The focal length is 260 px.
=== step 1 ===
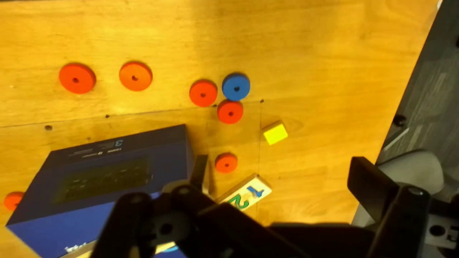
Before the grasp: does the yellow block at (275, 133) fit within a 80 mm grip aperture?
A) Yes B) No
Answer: A
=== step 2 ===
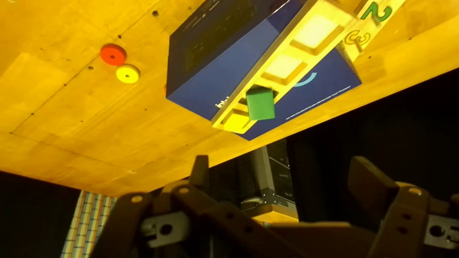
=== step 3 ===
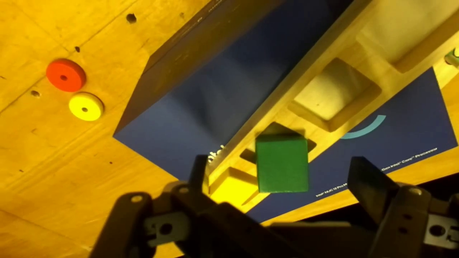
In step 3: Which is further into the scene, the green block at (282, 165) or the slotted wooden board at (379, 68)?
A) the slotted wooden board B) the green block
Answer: B
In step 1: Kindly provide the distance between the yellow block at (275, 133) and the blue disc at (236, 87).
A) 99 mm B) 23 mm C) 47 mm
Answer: A
